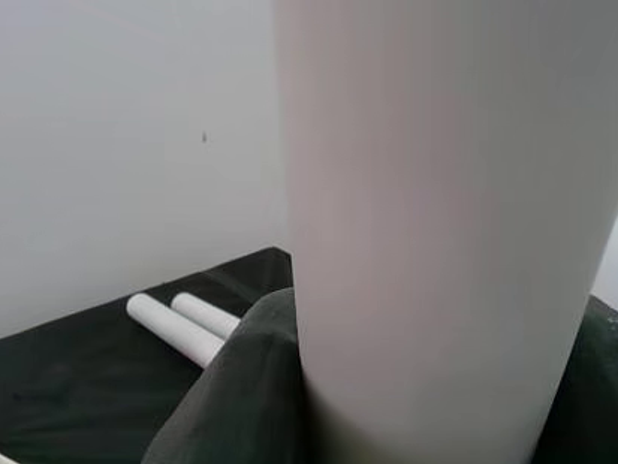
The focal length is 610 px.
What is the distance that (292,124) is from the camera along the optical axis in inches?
2.29

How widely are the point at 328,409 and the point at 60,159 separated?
584 millimetres

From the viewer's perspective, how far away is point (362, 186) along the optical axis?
2.15 inches

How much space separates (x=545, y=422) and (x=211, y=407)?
3.9 cm

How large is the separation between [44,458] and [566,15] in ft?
1.49

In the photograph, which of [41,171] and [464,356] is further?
[41,171]

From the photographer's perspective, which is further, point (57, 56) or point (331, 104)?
point (57, 56)

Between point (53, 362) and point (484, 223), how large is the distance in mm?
537

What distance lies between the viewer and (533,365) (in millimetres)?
60

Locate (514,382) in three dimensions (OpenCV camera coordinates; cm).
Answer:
(2.1, 1.5, 6.0)

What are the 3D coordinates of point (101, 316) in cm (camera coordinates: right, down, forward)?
(-19.7, 8.1, 59.4)

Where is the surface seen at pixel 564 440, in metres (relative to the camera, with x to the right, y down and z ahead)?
(0.029, 0.024, 0.065)

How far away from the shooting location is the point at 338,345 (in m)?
0.06

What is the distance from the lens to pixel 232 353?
0.230ft

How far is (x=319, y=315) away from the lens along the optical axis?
0.206 feet

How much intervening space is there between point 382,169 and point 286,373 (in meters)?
0.03

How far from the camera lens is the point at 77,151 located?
606mm

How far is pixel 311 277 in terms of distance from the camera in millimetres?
62

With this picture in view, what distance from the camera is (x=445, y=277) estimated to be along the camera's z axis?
0.06 metres

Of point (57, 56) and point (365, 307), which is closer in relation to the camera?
point (365, 307)
